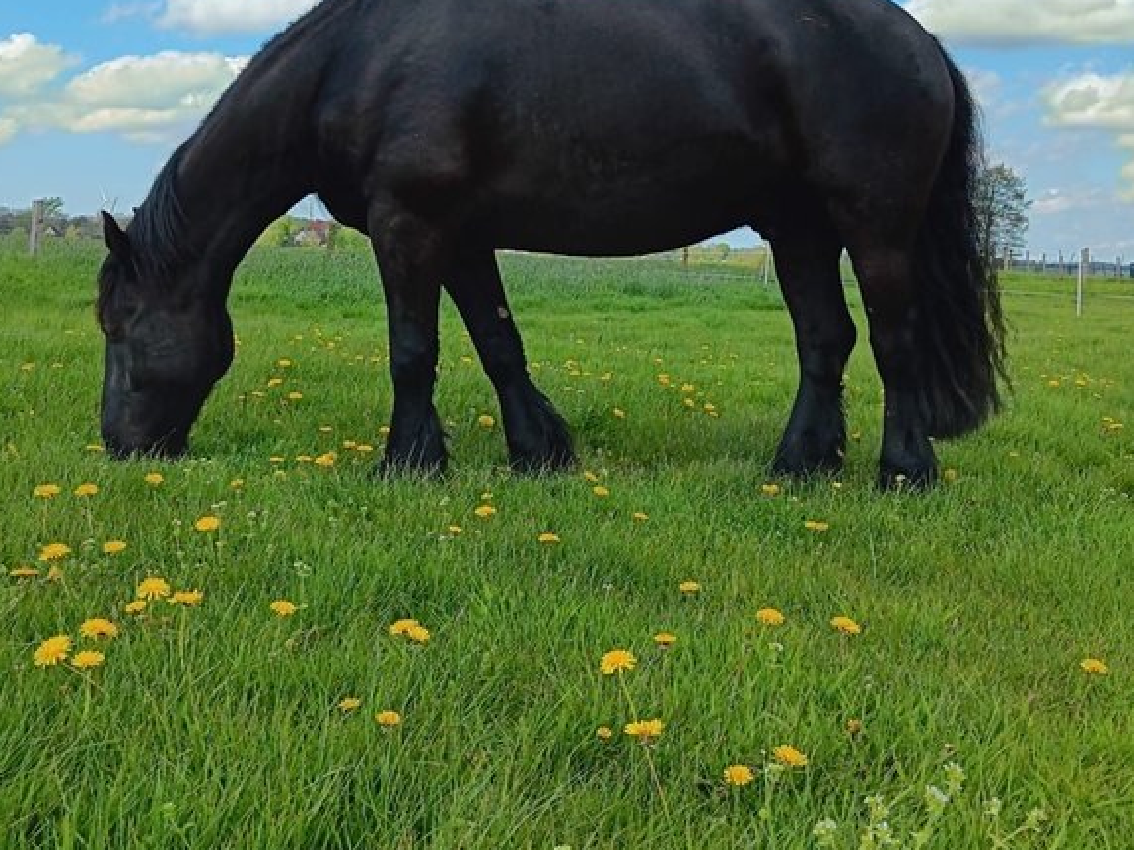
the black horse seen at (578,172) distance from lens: 400 cm.
